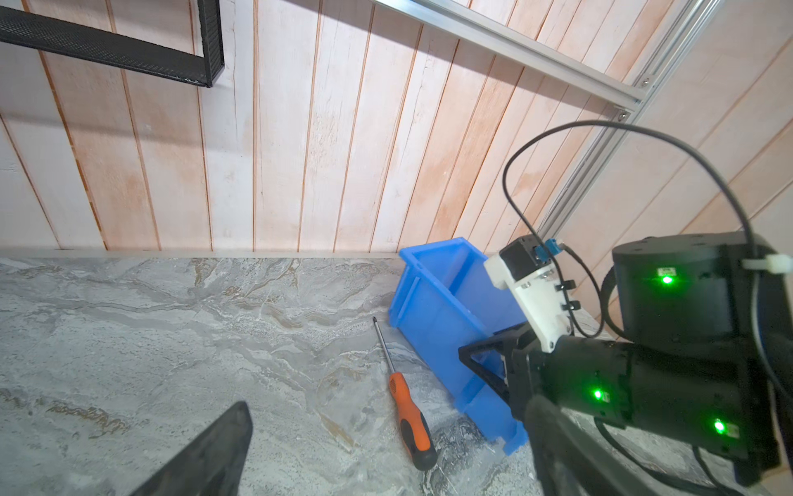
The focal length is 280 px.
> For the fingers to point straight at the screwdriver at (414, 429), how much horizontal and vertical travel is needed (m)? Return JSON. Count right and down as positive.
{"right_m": 0.029, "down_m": 0.201}
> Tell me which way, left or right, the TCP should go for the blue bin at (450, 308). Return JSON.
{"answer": "right"}
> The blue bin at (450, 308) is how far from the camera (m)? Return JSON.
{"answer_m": 0.329}
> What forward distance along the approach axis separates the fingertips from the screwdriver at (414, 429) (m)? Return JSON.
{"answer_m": 0.125}
